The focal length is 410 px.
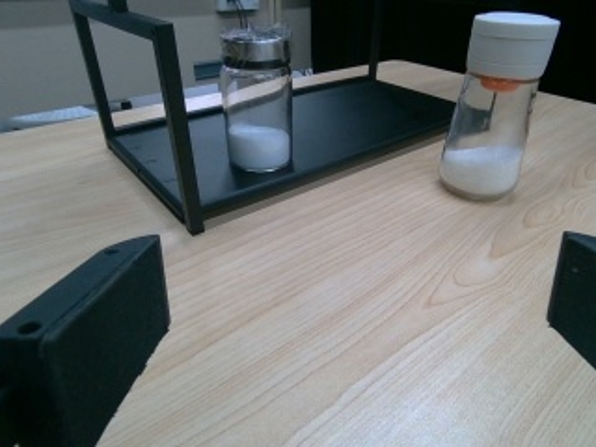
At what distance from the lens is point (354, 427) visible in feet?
0.569

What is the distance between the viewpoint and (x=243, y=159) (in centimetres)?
35.5

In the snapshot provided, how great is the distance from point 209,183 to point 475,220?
21.9 centimetres

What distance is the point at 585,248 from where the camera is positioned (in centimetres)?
7.9

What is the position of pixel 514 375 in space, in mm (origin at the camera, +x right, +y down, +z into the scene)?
(107, 75, 194)

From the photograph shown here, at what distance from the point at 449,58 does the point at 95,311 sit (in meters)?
1.223

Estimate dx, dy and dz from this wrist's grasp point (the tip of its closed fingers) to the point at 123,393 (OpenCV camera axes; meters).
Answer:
(-0.048, 0.025, -0.035)

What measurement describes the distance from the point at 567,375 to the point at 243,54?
288 mm

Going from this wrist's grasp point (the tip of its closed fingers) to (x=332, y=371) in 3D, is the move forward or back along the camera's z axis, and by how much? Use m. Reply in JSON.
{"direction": "forward", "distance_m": 0.085}

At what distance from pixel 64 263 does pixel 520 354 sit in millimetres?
280

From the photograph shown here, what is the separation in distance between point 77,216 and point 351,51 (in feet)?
4.438

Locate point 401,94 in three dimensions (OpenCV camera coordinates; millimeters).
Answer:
(146, -182, 563)

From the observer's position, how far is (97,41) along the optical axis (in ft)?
4.736

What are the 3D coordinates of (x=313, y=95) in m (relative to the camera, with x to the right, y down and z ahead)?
(0.022, -0.173, 0.549)

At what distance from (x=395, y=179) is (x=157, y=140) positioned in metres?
0.245

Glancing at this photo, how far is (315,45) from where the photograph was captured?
64.50 inches

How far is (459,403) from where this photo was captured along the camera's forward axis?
0.182m

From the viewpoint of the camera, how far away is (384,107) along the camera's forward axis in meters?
0.510

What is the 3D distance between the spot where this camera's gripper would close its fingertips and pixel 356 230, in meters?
0.193

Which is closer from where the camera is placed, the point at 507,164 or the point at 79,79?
the point at 507,164

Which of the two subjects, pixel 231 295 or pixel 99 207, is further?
pixel 99 207

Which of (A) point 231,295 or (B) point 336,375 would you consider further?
(A) point 231,295

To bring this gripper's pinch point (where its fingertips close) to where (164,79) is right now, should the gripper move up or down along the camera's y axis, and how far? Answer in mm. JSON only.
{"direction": "up", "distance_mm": 91}

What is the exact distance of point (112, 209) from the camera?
0.330m

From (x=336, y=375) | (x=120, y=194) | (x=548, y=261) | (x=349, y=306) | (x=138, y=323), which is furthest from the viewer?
(x=120, y=194)

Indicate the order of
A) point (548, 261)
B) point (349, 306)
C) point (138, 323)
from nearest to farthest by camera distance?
point (138, 323)
point (349, 306)
point (548, 261)

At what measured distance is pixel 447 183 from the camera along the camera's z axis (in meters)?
0.346
